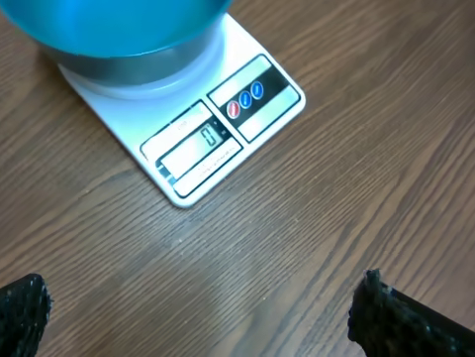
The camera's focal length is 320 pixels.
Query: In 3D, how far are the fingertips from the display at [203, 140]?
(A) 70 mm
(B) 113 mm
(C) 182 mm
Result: (C) 182 mm
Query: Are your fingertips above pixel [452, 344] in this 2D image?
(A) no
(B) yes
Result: (B) yes
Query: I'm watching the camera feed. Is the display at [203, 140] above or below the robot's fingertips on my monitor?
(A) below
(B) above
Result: (B) above
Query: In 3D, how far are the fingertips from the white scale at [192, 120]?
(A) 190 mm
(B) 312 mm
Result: (A) 190 mm
